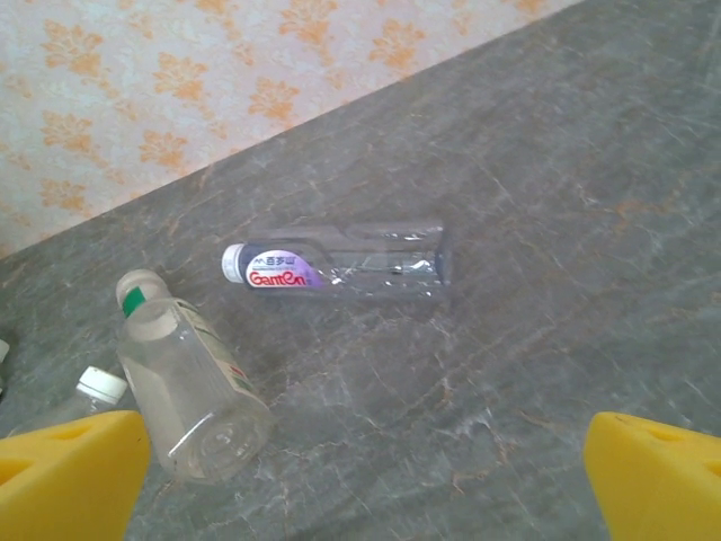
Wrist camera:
- Is the white-labelled bottle located at x=208, y=423's center x pixel coordinate less than the white cap located at x=98, y=383's?
- No
- If the image were wrongly displayed as its mirror image, which way would one look from the white cap located at x=98, y=383 to find the white-labelled bottle located at x=208, y=423, left or right?
- Left
